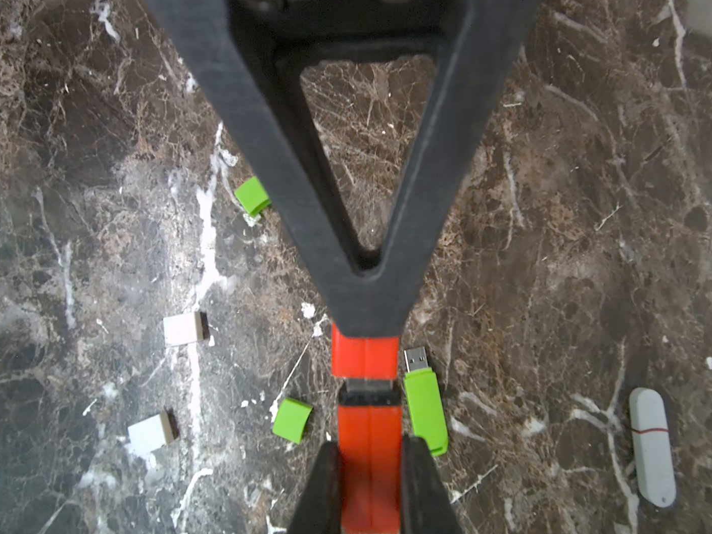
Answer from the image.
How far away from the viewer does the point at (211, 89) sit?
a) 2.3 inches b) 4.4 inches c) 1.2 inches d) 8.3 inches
a)

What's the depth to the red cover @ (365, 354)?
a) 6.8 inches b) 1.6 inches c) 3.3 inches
c)

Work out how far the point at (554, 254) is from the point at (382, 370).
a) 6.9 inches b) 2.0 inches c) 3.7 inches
a)

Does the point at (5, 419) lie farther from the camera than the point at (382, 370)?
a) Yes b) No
a)

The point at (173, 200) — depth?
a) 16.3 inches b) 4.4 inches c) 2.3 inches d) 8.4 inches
d)

